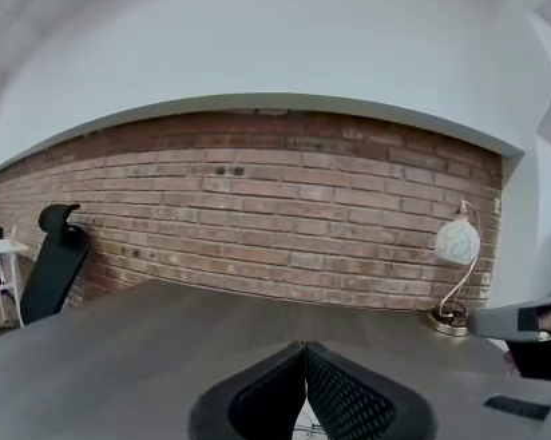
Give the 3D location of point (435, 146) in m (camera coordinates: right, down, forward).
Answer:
(0.585, -0.297, 0.608)

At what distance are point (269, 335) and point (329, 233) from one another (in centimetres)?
38.3

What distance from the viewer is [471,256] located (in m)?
0.39

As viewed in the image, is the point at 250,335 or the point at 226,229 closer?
the point at 250,335

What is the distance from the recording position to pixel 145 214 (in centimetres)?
82.1

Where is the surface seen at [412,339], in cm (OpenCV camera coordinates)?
(36.5, 31.8, 41.0)

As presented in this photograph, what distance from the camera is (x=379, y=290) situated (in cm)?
62.7

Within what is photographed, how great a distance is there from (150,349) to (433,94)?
103.1cm

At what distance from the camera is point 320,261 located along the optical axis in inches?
26.48

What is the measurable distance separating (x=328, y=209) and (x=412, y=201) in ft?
1.01

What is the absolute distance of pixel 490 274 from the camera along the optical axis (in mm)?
534

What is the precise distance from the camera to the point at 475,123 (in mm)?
458

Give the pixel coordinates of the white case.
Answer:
(312, 436)

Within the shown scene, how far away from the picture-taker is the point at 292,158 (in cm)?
70.6

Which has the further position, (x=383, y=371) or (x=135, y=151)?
(x=135, y=151)

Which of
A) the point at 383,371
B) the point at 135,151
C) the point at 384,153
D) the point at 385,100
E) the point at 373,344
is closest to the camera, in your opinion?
the point at 383,371

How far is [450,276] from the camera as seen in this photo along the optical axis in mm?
575

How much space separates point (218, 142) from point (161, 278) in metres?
0.60
